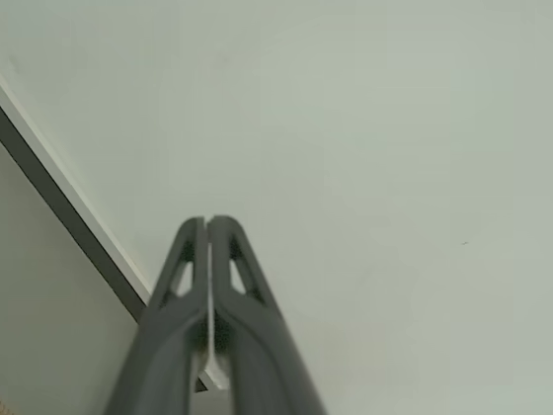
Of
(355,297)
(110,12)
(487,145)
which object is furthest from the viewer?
(355,297)

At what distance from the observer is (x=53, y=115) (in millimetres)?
669

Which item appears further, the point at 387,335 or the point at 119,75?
the point at 387,335

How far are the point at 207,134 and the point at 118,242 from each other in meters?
0.268

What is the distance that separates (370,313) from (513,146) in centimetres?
36.3

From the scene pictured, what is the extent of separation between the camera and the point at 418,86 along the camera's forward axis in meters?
0.653

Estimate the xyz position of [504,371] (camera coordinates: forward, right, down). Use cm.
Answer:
(96.5, 41.3, 30.1)

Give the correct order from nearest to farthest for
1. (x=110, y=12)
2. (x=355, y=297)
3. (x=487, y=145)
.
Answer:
(x=110, y=12) < (x=487, y=145) < (x=355, y=297)

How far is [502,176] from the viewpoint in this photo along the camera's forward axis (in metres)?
0.730

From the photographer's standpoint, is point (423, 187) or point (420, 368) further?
point (420, 368)

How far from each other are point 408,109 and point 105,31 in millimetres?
414

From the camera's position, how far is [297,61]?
2.070 ft

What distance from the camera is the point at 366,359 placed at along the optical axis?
960 mm

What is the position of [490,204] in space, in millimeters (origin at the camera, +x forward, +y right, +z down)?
(755, 305, -6)

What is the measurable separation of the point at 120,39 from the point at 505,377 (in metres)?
0.906

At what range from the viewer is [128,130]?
2.249ft

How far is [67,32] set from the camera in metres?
0.599

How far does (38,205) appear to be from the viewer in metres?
0.745

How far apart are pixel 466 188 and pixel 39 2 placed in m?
0.643

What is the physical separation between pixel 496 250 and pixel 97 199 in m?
0.633

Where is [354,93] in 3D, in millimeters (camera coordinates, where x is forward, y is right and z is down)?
(656, 99, -151)

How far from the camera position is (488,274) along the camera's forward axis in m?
0.832

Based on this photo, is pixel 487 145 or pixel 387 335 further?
pixel 387 335
